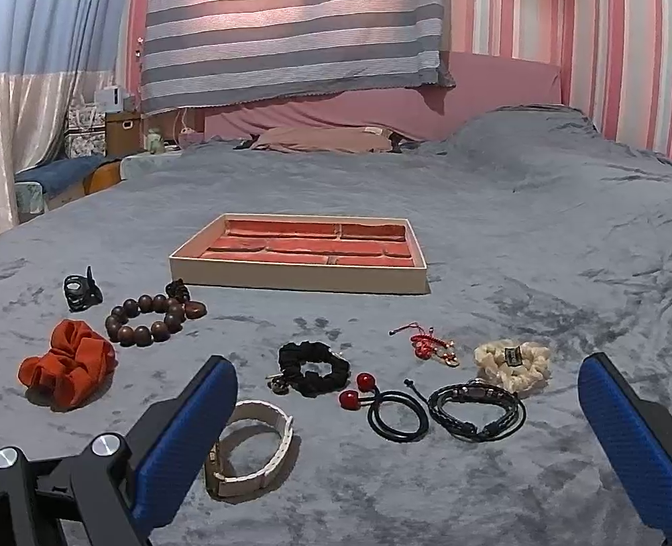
- From where this photo was taken, how far away is the point at [548, 121]?
a: 165 cm
b: 237 cm
c: 342 cm
- a: 165 cm
- What's the length of the vector from the point at [314, 191] to the point at [519, 19]?
a: 130 cm
b: 266 cm
c: 186 cm
- c: 186 cm
- Tell which is farther away: the point at [314, 191] or the point at [625, 410].
a: the point at [314, 191]
b: the point at [625, 410]
- a: the point at [314, 191]
